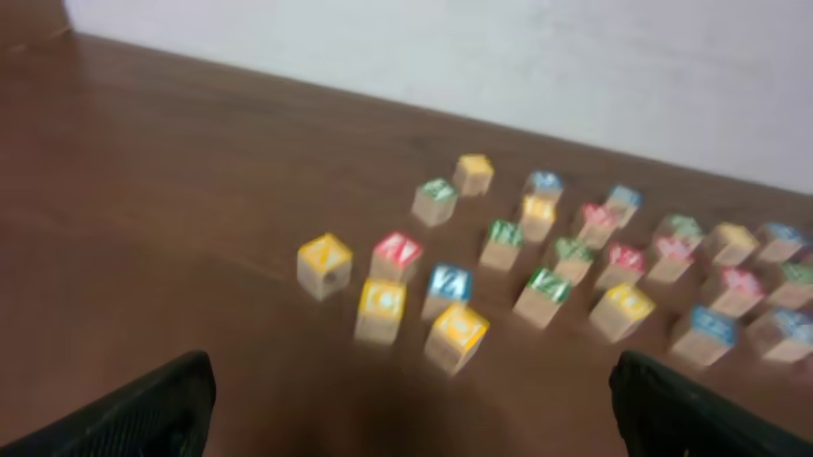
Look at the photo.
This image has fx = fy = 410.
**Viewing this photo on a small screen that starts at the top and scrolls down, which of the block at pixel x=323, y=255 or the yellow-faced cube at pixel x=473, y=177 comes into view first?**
the yellow-faced cube

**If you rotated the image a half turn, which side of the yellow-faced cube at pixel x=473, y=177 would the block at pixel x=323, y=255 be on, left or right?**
right

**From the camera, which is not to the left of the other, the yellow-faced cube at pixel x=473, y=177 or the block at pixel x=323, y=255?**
the yellow-faced cube

